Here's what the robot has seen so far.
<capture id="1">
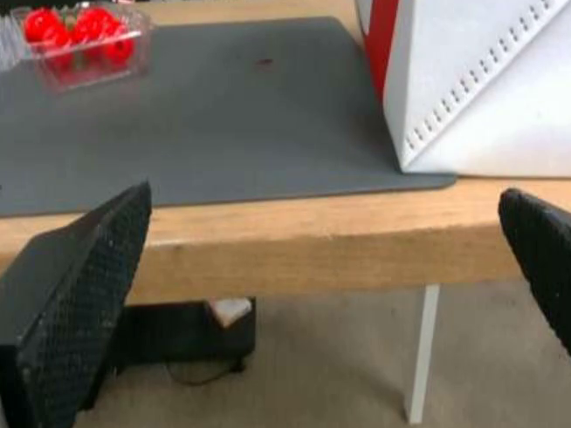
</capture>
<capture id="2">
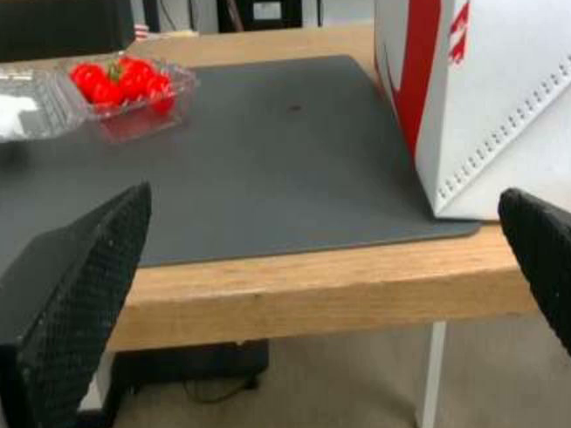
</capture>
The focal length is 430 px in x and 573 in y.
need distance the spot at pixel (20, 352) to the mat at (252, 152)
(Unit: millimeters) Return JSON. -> {"value_mm": 270}
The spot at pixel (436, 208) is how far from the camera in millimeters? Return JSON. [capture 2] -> {"value_mm": 231}
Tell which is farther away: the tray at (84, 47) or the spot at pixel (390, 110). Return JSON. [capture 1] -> {"value": "tray at (84, 47)"}
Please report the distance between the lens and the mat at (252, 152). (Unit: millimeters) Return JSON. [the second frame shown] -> {"value_mm": 334}
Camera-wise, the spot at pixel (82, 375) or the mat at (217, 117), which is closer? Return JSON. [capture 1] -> {"value": "spot at pixel (82, 375)"}
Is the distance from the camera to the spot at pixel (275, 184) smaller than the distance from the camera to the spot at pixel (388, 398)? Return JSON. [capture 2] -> {"value": true}
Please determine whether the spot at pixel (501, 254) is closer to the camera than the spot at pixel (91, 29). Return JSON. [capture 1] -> {"value": true}
